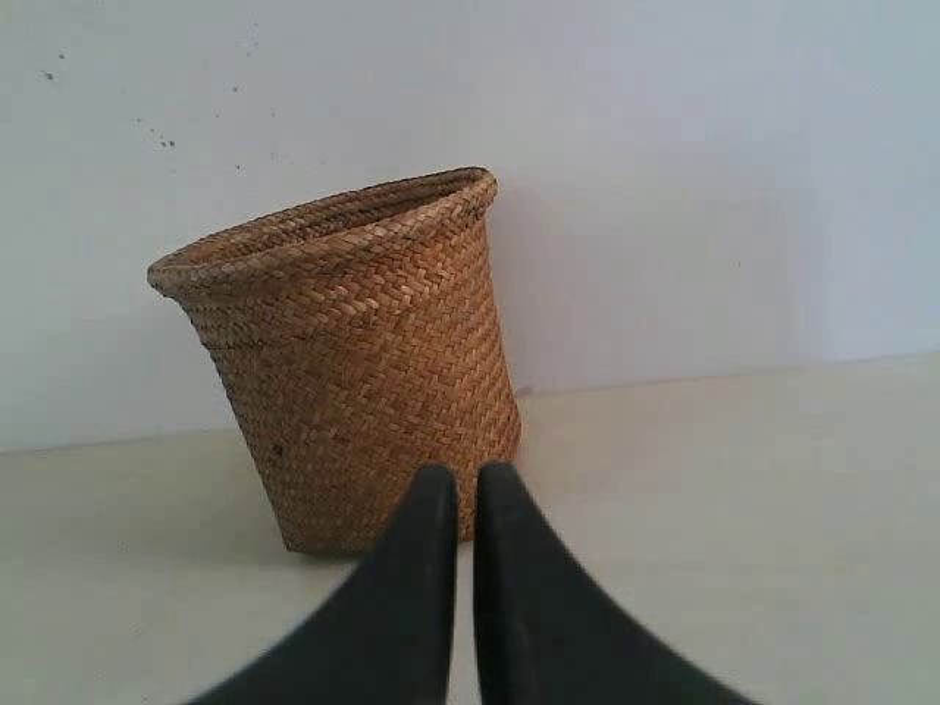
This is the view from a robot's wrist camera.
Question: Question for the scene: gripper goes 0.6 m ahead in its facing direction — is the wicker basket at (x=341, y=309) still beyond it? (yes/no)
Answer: no

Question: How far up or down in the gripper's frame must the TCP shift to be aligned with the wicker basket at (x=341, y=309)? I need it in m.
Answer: down 0.074 m

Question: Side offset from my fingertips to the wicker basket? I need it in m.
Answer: left 0.073 m

